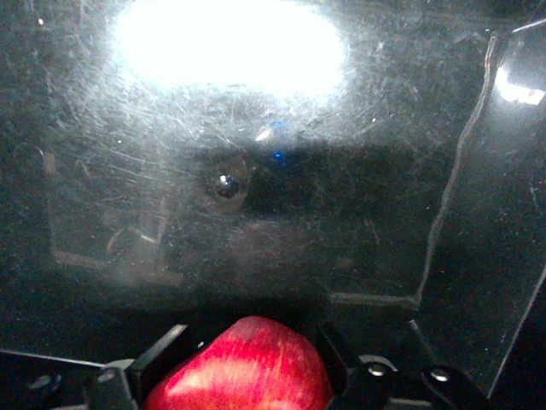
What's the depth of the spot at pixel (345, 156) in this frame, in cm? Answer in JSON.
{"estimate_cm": 13.9}

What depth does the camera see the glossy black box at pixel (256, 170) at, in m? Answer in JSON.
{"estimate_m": 0.142}

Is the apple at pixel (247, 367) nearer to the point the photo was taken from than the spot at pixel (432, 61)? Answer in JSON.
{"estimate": true}

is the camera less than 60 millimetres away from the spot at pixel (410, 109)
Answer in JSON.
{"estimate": false}

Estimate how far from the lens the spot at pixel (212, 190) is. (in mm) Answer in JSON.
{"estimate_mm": 146}

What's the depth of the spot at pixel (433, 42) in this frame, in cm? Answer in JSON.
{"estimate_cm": 12.6}

